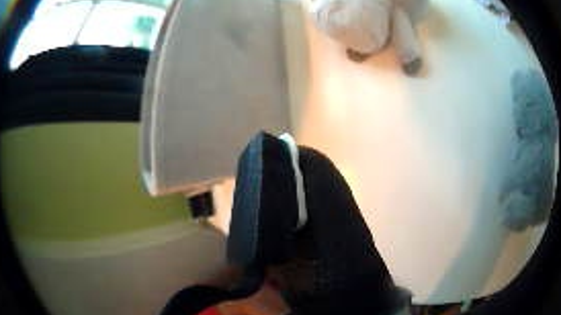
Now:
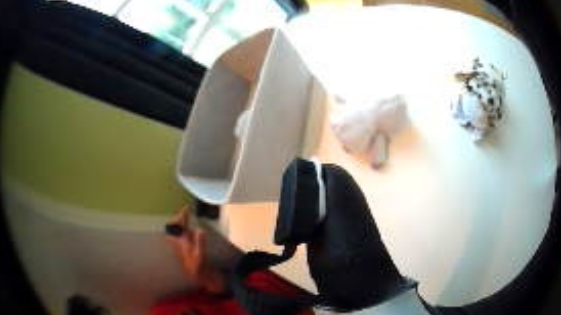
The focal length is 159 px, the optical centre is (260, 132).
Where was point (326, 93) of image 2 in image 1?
[299, 0]
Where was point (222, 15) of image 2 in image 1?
hidden
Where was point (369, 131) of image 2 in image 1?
[383, 4]
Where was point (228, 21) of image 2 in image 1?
hidden
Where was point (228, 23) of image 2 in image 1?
hidden
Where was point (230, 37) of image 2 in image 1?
hidden
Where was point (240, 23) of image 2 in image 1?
hidden
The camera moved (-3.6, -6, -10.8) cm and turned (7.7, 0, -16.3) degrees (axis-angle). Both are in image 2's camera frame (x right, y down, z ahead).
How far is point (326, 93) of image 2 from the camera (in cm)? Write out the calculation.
Match in image 1: (299, 0)
Lens distortion: too large to triangulate
Depth ≈ 33.2 cm
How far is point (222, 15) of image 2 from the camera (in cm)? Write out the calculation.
Match in image 1: hidden, so can't triangulate
Depth ≈ 108.9 cm
